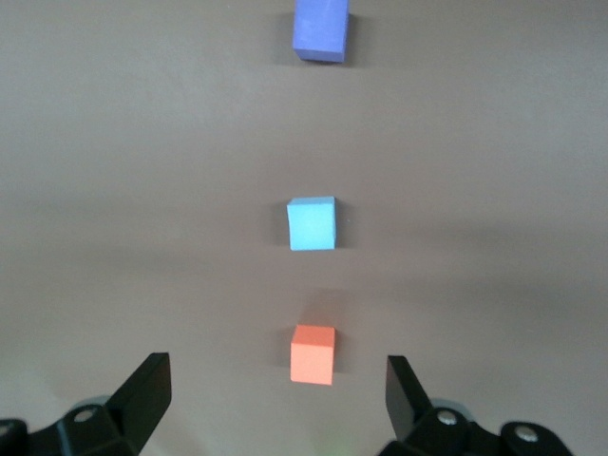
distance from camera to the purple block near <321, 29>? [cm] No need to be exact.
42
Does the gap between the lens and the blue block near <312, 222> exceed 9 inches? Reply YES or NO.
YES
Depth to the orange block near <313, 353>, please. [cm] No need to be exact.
53
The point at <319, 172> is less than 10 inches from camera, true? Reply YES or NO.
NO
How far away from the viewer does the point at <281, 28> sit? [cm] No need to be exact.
49
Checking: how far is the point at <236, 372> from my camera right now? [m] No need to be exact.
0.63
